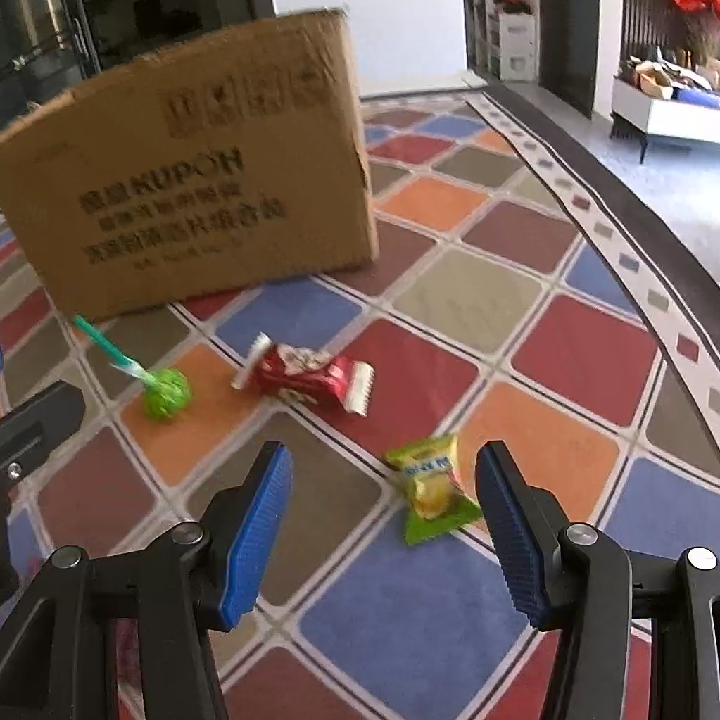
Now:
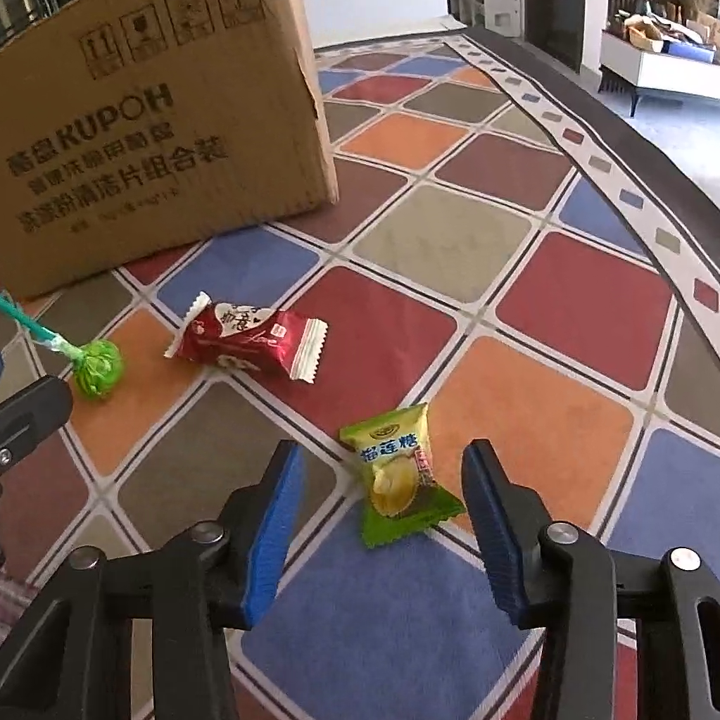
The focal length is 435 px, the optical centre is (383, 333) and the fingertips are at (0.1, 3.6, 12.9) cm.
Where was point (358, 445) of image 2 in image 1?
[402, 464]
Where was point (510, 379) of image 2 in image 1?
[521, 417]
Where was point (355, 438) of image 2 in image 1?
[400, 459]
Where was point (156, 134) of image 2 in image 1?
[225, 191]
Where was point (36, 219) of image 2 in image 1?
[102, 253]
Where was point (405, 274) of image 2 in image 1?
[435, 327]
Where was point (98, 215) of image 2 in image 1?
[163, 255]
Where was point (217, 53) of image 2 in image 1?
[285, 127]
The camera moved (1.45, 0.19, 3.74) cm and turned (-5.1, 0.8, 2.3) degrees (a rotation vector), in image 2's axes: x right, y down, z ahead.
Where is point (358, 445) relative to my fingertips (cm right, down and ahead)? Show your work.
In image 1: (402, 464)
Lens distortion: small
Without the rotation = (402, 464) rotated by (5.1, -0.8, -2.3) degrees = (400, 422)
Shift in x = 400 - 358 = 42 px
Pixels from centre = 400 - 383 = 17 px
Depth = (focal length * move right - pixels from centre * move ahead) / shift = (435 * 1.45 - 17 * 3.74) / 42 = (630.75 - 63.58) / 42 = 567.17 / 42 = 13.5 cm
Right of the camera = (x - centre x) * depth / focal length = (358 - 383) * 13.5 / 435 = -0.8 cm
Down from the camera = (y - centre y) * depth / focal length = (445 - 333) * 13.5 / 435 = 3.5 cm
From the fingertips = (right, down, depth) - fingertips = (-0.8, 3.5, 13.5) - (0.1, 3.6, 12.9) = (-0.9, -0.1, 0.6) cm
If I closed now, would that point be between the fingertips? maybe
